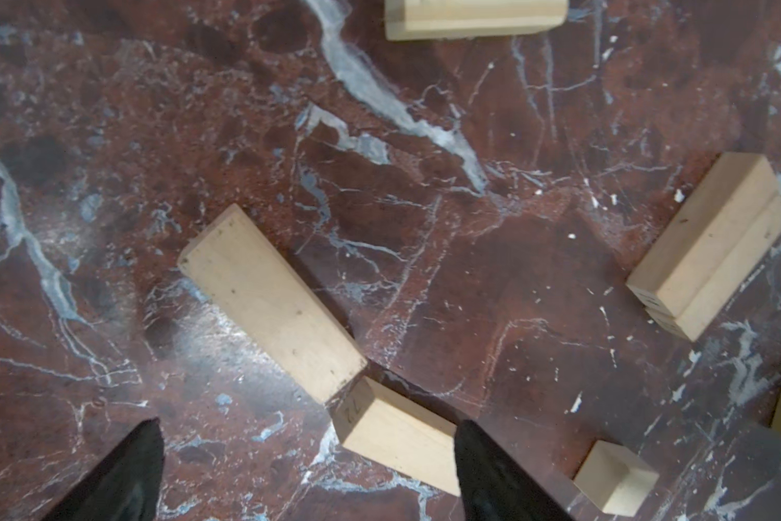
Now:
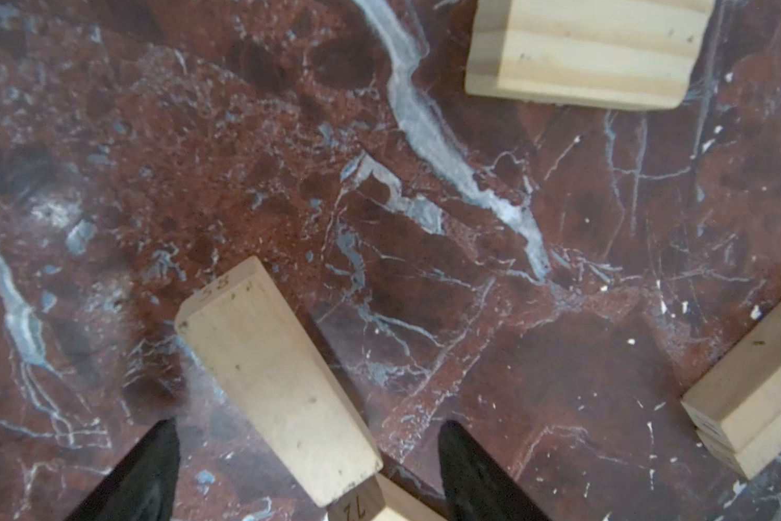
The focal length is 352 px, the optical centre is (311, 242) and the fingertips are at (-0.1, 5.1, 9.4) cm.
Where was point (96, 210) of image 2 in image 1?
[100, 183]
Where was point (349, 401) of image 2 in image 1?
[331, 314]
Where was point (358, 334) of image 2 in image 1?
[332, 259]
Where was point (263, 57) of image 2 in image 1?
[215, 36]
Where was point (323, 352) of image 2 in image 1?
[305, 278]
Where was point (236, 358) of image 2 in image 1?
[231, 283]
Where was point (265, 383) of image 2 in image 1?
[258, 302]
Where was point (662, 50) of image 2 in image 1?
out of view
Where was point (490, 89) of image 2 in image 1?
[402, 33]
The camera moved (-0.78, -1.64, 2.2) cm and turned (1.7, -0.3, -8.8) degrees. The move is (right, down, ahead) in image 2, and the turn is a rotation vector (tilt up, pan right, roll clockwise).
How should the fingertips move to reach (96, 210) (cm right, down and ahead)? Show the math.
Match in image 1: (100, 183)
Lens distortion: small
Corrected for the turn = (100, 183) rotated by (-1.7, 0.3, 8.8) degrees = (114, 163)
Parallax in y = 163 − 210 = -47 px
Pixels from centre = 163 − 242 = -79 px
Depth = (focal length × move down − pixels from centre × move ahead) / parallax = (352 × (-1.64) − (-79) × 2.2) / (-47) = (-577.28 − (-173.8)) / (-47) = -403.48 / (-47) = 8.6 cm
Right of the camera = (x − centre x) × depth / focal length = (96 − 311) × 8.6 / 352 = -5.3 cm
Down from the camera = (y − centre y) × depth / focal length = (210 − 242) × 8.6 / 352 = -0.8 cm
From the fingertips = (right, down, depth) − fingertips = (-5.3, -0.8, 8.6) − (-0.1, 5.1, 9.4) = (-5.2, -5.9, -0.8) cm
If I closed now, would that point be between the fingertips? no
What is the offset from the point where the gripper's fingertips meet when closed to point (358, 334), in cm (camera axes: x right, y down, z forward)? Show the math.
Match in image 1: (332, 259)
Lens distortion: small
Corrected for the turn = (332, 259) rotated by (-1.7, 0.3, 8.8) degrees = (330, 273)
Parallax in y = 273 − 334 = -61 px
Pixels from centre = 273 − 242 = 31 px
Depth = (focal length × move down − pixels from centre × move ahead) / parallax = (352 × (-1.64) − 31 × 2.2) / (-61) = (-577.28 − 68.2) / (-61) = -645.48 / (-61) = 10.6 cm
Right of the camera ≈ 1.4 cm
Down from the camera ≈ 2.6 cm
From the fingertips = (right, down, depth) − fingertips = (1.4, 2.6, 10.6) − (-0.1, 5.1, 9.4) = (1.5, -2.5, 1.2) cm
If I closed now, would that point be between the fingertips? no
